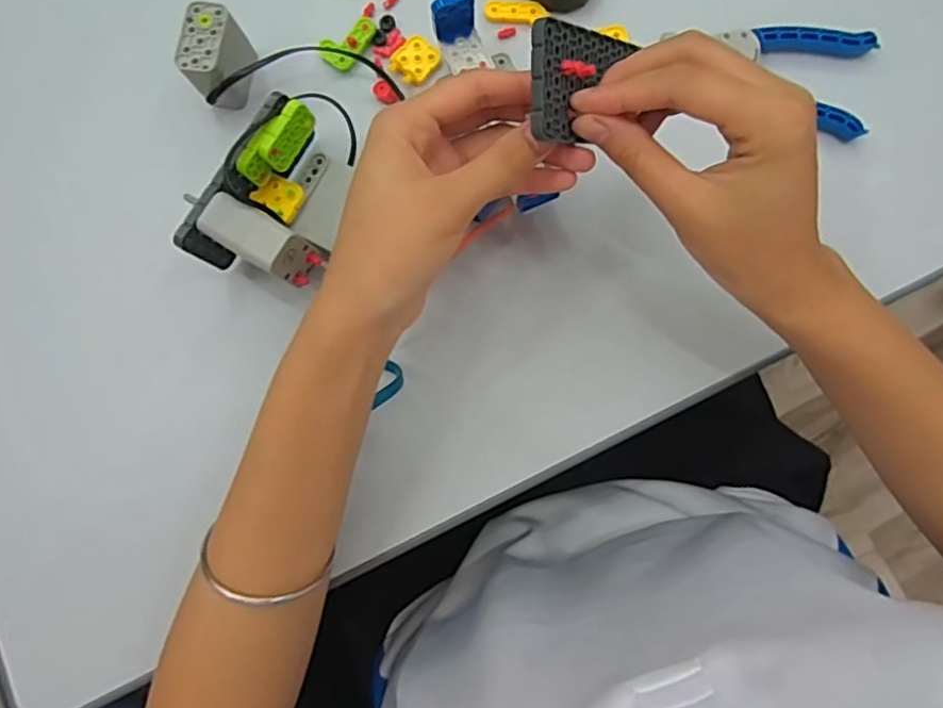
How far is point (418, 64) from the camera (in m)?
0.409
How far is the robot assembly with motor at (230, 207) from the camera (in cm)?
36.4
